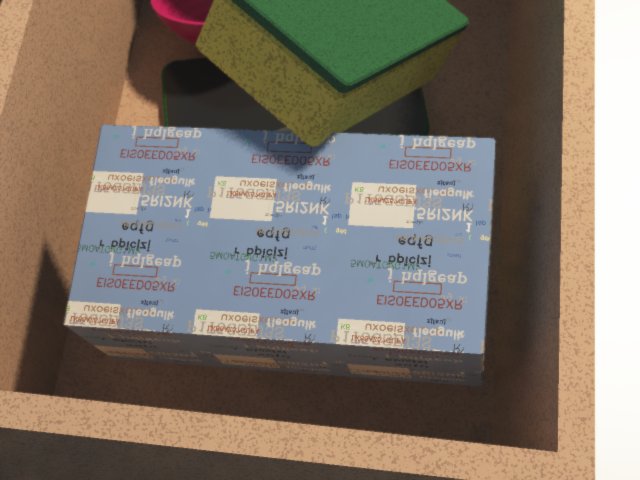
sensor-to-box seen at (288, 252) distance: 17.4 in
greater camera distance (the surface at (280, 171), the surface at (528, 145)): the surface at (528, 145)
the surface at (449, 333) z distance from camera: 16.6 in
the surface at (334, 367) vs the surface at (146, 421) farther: the surface at (334, 367)
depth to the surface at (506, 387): 20.3 in
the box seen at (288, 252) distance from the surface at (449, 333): 3.0 in
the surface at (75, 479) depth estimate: 17.9 in
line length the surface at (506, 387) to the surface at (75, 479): 8.3 in
